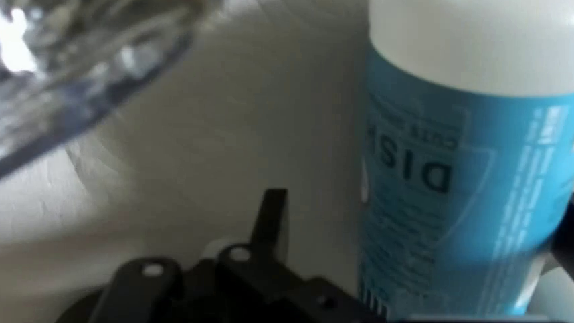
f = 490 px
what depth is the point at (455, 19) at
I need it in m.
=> 0.103 meters
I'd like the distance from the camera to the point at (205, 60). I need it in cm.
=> 16.4 centimeters
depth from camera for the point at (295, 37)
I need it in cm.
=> 15.6 centimeters
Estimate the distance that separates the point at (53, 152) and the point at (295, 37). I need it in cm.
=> 10.4 centimeters
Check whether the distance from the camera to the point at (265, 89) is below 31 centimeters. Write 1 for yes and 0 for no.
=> 1
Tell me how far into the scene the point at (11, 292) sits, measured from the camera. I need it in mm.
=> 249 millimeters
